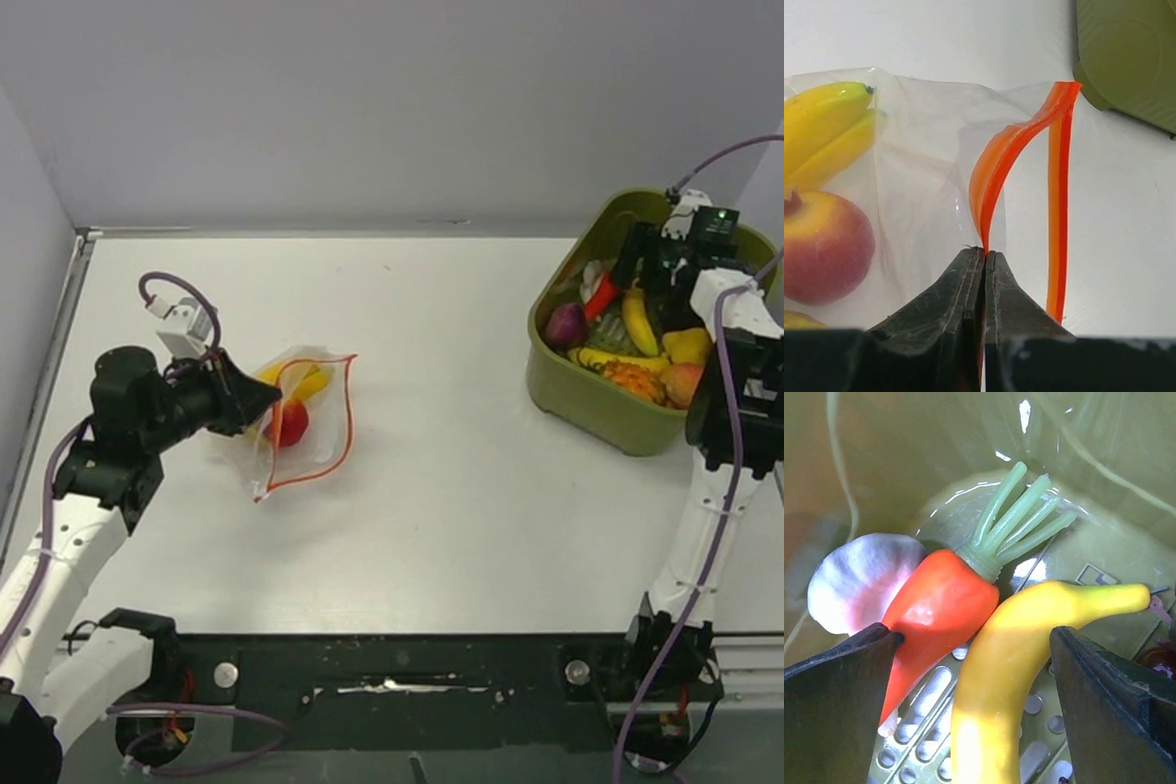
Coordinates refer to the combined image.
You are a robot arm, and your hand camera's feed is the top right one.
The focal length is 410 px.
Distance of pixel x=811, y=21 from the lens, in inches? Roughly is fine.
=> 15 inches.
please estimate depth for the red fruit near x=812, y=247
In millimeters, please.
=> It's 245 millimeters away.
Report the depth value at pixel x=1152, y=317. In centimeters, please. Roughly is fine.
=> About 46 centimeters from the camera.
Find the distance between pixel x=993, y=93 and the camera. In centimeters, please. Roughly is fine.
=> I'd estimate 45 centimeters.
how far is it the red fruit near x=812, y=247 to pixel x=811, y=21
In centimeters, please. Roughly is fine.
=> Just about 25 centimeters.
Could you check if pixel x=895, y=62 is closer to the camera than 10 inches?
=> no
